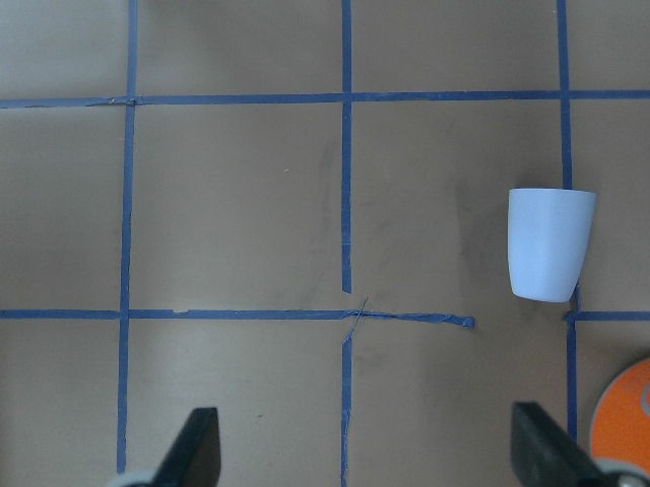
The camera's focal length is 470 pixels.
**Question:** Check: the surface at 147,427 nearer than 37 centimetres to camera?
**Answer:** no

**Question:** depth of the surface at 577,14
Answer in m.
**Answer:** 0.512 metres

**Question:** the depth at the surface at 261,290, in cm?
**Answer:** 51.1 centimetres

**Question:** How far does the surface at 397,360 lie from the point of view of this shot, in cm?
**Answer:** 50.2 centimetres

